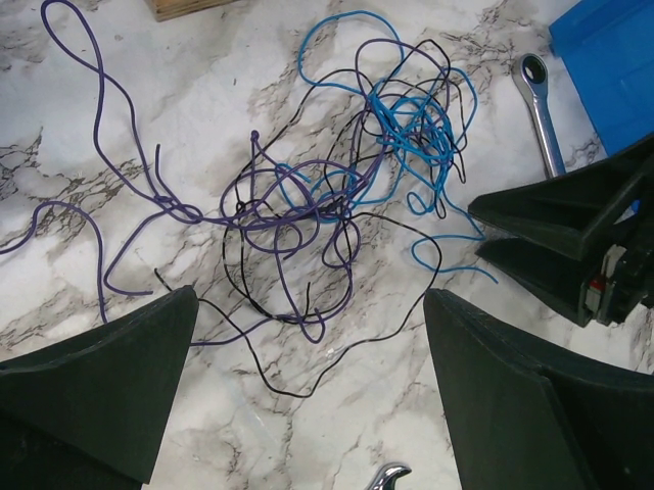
Looking across the image horizontally, which side of the blue bin @ (x=603, y=40) are the gripper fingers on? Return JSON.
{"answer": "left"}
What camera-frame translation would place the blue bin @ (x=603, y=40) exactly where the ratchet wrench @ (x=529, y=71) is (left/right, up/down, forward/back)? Measure in centimetres. Count right and down and forward as positive. Return JSON.
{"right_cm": -6.0, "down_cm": 2.4, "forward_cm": 0.8}
